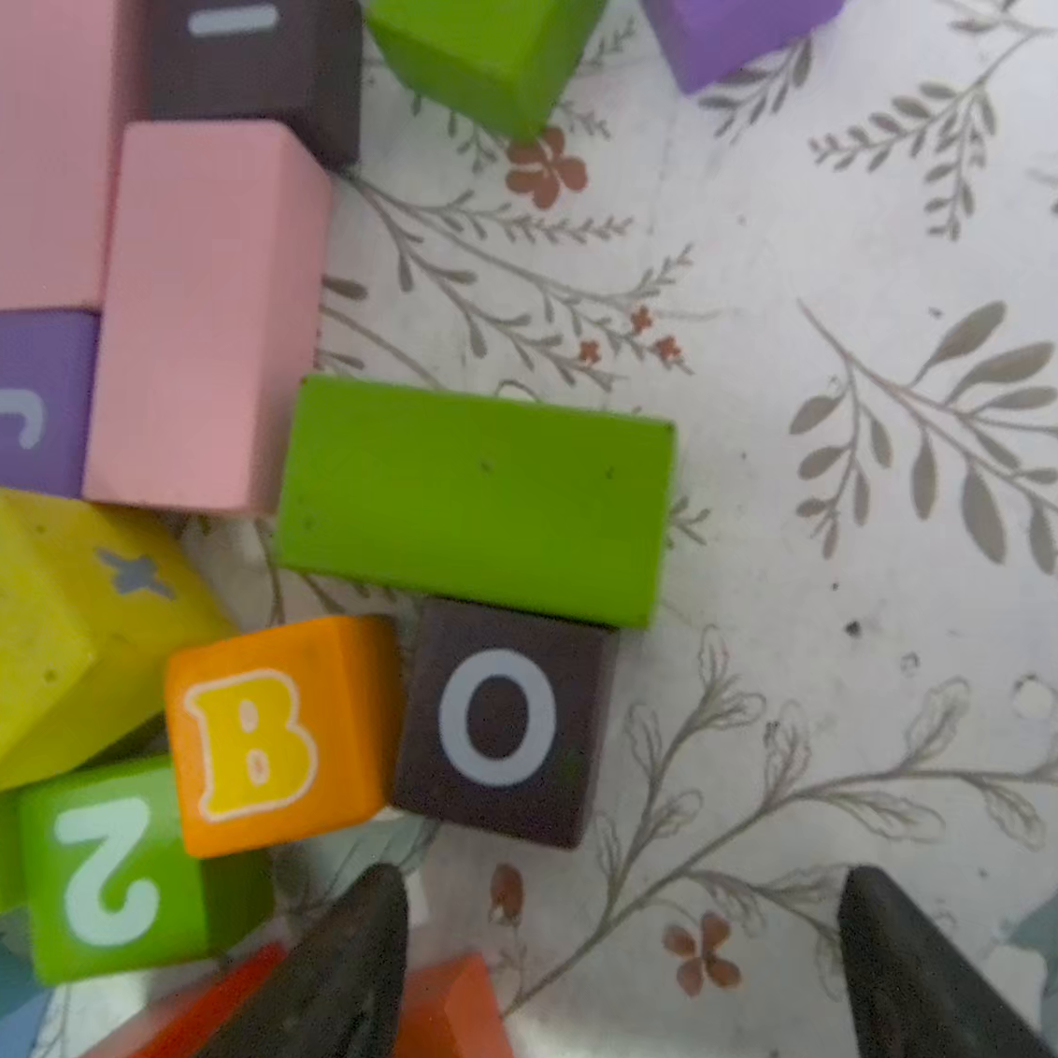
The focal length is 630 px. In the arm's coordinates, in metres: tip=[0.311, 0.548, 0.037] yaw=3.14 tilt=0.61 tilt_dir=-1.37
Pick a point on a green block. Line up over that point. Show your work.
Green block: at (484, 500)
Spot straight below the gripper: (633, 887)
Error right in the image ≈ -0.021 m
Error up in the image ≈ 0.057 m
Image right, in the arm's axes = (cos(yaw), sin(yaw)) = (cos(3.14), sin(3.14)) = (-1.000, 0.002)
Image up, in the arm's axes = (-sin(yaw), cos(yaw)) = (-0.002, -1.000)
Move = error right × image right + error up × image up = -0.021 × (-1.000, 0.002) + 0.057 × (-0.002, -1.000) = (0.021, -0.057) m
Goal = tip + move = (0.311, 0.548) + (0.021, -0.057) = (0.332, 0.491) m
Distance to move = √(0.021² + (-0.057)²) = 0.061 m
Lined up before the move (within 0.02 m)? 0.061 ≥ 0.02, so no
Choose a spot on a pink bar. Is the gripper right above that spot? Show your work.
Pink bar: at (54, 76)
Spot straight below the gripper: (633, 887)
Error right in the image ≈ -0.098 m
Error up in the image ≈ 0.127 m
Image right, in the arm's axes = (cos(yaw), sin(yaw)) = (cos(3.14), sin(3.14)) = (-1.000, 0.002)
Image up, in the arm's axes = (-sin(yaw), cos(yaw)) = (-0.002, -1.000)
Move = error right × image right + error up × image up = -0.098 × (-1.000, 0.002) + 0.127 × (-0.002, -1.000) = (0.098, -0.127) m
Goal = tip + move = (0.311, 0.548) + (0.098, -0.127) = (0.409, 0.421) m
Distance to move = √(0.098² + (-0.127)²) = 0.160 m
Lined up (within 0.02 m)? 0.160 ≥ 0.02, so no
